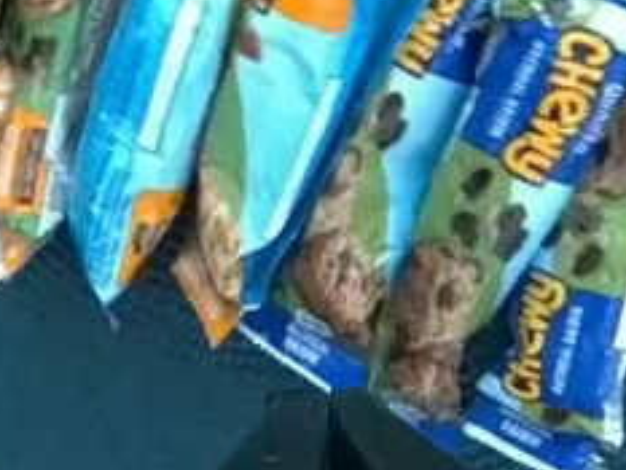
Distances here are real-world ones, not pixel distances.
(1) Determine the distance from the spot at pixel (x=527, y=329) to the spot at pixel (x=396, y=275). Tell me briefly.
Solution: My estimate is 0.035 m.
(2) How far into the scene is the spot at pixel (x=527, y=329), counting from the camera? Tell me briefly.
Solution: I'd say 0.217 m.
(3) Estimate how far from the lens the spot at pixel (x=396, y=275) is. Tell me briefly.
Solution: It's 0.223 m away.
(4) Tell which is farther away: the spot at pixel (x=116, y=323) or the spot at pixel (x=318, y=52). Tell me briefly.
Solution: The spot at pixel (x=116, y=323) lies farther out.
